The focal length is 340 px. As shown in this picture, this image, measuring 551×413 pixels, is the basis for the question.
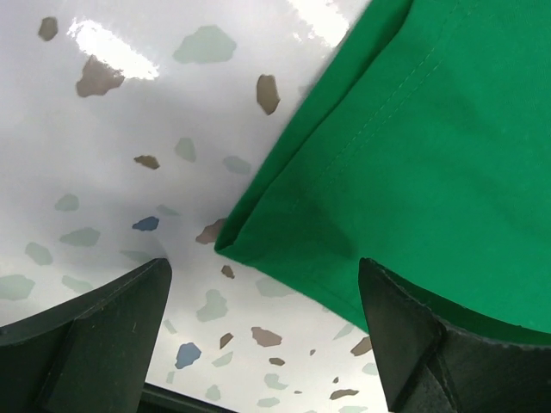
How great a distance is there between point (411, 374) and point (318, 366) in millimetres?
124

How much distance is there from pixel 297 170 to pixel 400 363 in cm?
7.6

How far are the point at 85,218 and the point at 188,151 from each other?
0.051 metres

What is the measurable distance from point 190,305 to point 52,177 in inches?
3.25

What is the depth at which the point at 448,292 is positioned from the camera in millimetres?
183

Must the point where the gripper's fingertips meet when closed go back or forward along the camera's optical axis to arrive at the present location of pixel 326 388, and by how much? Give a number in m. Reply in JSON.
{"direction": "forward", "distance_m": 0.066}

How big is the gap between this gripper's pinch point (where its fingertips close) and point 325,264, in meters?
0.032

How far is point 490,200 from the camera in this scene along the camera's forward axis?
15.5cm

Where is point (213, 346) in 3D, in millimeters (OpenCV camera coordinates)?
(-37, 74, 180)

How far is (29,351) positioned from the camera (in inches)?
2.52

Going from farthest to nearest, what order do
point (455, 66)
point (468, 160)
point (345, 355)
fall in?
1. point (345, 355)
2. point (468, 160)
3. point (455, 66)

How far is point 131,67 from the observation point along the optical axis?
0.361 ft

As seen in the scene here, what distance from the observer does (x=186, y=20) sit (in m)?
0.106

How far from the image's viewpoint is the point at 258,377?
0.652ft

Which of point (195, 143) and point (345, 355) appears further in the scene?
point (345, 355)

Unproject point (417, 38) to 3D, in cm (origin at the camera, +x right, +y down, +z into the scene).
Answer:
(4.7, -6.0, 11.6)

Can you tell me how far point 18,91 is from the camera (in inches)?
4.28

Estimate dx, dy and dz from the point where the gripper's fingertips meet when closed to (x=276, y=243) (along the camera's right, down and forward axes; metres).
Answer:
(0.006, -0.009, 0.003)

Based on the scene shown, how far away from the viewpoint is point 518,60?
12.4cm

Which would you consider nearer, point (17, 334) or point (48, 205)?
point (17, 334)

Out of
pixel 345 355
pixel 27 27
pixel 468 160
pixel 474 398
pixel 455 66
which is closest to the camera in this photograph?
pixel 474 398

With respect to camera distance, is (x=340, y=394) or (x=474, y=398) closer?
(x=474, y=398)

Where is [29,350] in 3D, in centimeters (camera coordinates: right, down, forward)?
(-4.8, 2.7, 6.4)

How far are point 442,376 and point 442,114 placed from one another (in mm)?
99

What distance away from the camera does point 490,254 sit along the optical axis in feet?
0.568

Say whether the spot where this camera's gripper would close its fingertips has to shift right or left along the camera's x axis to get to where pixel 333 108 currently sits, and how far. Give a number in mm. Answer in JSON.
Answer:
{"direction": "right", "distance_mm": 28}
